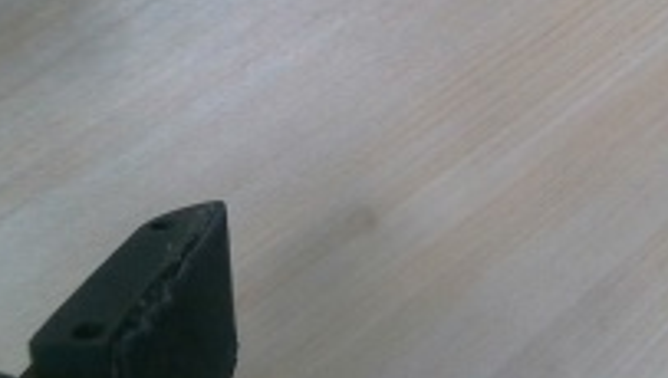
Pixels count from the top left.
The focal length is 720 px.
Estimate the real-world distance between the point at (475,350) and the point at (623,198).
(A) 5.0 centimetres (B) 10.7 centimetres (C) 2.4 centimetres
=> (A) 5.0 centimetres
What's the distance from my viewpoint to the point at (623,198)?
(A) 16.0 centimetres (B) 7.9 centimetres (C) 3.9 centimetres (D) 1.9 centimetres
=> (A) 16.0 centimetres
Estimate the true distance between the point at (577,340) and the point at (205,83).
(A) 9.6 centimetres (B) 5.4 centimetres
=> (A) 9.6 centimetres
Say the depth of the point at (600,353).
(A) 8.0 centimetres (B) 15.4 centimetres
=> (B) 15.4 centimetres
